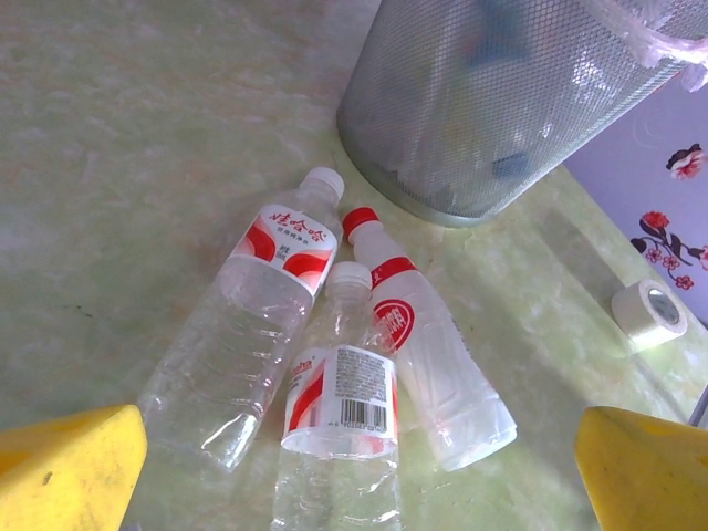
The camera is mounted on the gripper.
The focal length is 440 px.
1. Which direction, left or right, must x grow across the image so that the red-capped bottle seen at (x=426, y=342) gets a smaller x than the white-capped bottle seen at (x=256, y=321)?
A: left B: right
A
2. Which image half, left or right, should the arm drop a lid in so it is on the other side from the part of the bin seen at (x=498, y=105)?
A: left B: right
A
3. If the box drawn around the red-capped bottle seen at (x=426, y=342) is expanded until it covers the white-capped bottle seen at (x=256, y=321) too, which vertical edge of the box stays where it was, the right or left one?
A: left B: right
B
